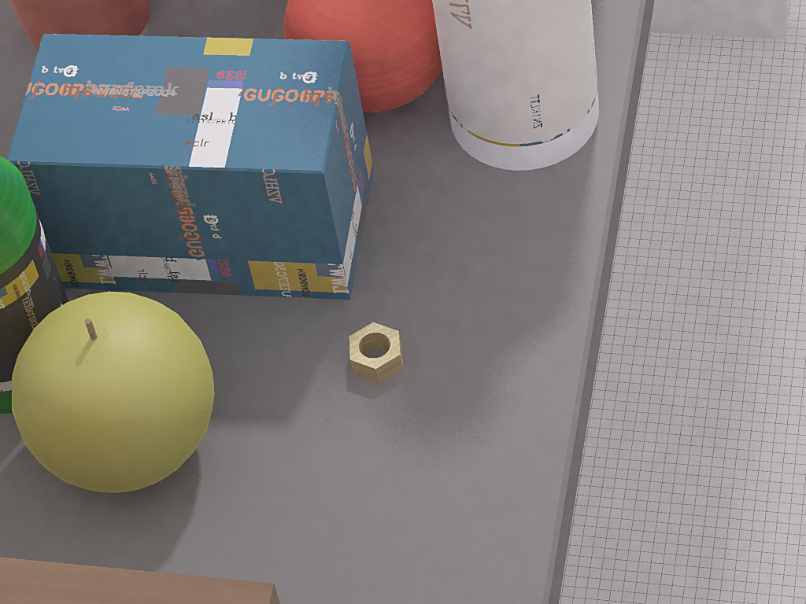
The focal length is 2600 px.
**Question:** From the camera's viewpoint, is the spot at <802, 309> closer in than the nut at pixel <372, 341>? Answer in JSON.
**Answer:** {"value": false}

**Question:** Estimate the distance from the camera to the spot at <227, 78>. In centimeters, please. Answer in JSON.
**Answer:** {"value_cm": 99.5}

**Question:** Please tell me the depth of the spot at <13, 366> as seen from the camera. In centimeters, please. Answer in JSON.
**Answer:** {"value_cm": 98.7}

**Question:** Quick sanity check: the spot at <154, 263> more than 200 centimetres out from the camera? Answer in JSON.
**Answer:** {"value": false}

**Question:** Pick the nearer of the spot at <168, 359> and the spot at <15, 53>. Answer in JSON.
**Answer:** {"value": "spot at <168, 359>"}

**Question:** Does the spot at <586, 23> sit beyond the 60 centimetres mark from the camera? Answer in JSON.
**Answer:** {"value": true}

